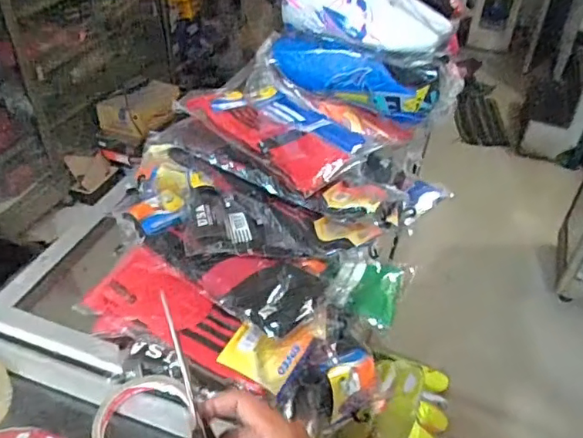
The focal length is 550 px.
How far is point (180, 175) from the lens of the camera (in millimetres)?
700

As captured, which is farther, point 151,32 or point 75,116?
point 151,32

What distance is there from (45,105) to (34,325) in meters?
1.79

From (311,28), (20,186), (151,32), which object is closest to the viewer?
(311,28)

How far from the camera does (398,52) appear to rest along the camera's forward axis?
0.80 meters

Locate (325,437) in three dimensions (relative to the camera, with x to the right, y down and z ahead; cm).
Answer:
(8.0, 51.3, 129.2)

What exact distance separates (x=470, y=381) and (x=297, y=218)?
1928 millimetres

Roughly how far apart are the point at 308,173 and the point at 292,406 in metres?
0.26

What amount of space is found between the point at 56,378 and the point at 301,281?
0.25 meters

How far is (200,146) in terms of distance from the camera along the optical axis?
65.4 cm

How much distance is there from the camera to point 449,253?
2339 mm

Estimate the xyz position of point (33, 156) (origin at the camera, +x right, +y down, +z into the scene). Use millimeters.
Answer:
(-978, -235, 2088)

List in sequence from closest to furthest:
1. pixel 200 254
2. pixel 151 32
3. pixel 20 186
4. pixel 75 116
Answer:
pixel 200 254 → pixel 20 186 → pixel 75 116 → pixel 151 32

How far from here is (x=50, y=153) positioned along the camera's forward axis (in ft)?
7.11

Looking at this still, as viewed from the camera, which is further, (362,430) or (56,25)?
(56,25)

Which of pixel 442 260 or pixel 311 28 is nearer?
pixel 311 28

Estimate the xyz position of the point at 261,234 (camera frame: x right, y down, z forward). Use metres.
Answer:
(-0.032, 0.017, 0.598)

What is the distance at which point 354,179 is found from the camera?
27.44 inches

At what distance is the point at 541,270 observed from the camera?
212.4cm

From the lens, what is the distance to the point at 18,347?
0.55 metres

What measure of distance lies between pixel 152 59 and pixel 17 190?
984 millimetres

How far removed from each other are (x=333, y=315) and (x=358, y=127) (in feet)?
1.39

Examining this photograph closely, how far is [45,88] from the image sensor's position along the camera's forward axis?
211.3 centimetres
